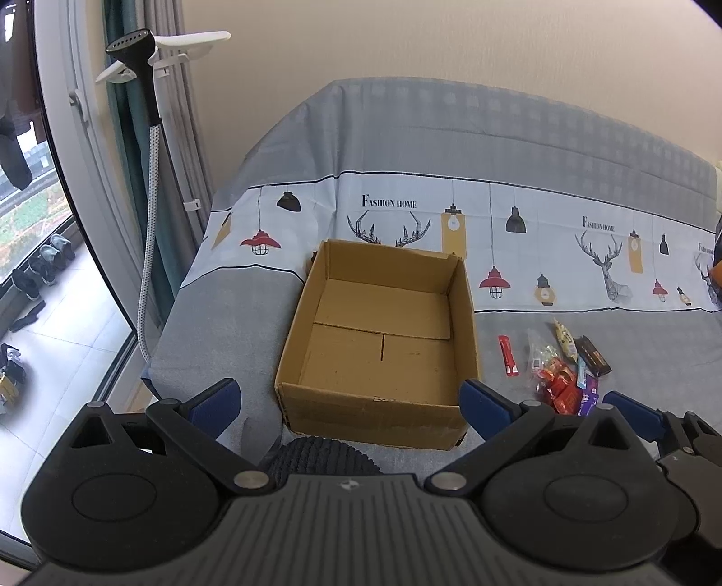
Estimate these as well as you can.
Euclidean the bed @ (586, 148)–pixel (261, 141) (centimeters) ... 91
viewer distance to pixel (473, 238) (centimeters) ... 75
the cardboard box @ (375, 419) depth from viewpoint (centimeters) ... 45
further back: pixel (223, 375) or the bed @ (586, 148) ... bed @ (586, 148)
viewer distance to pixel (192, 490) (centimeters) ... 5
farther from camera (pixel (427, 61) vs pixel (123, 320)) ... pixel (123, 320)
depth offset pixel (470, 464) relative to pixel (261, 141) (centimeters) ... -75
